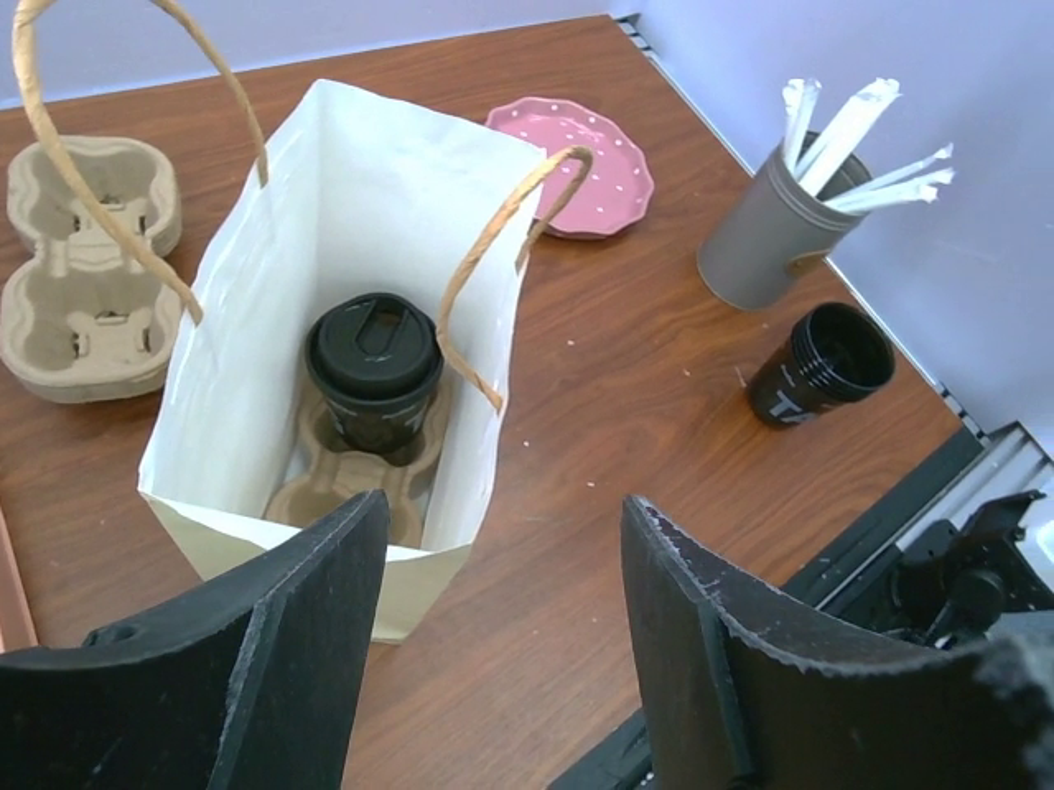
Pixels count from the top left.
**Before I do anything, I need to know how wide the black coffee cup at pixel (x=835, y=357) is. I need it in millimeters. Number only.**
72

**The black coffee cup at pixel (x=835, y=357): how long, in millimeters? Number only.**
133

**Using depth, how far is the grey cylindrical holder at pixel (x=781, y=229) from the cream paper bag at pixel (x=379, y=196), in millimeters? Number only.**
402

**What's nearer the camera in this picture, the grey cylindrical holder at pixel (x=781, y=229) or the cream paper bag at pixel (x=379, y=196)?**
cream paper bag

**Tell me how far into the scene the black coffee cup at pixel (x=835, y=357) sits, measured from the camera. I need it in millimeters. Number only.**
590

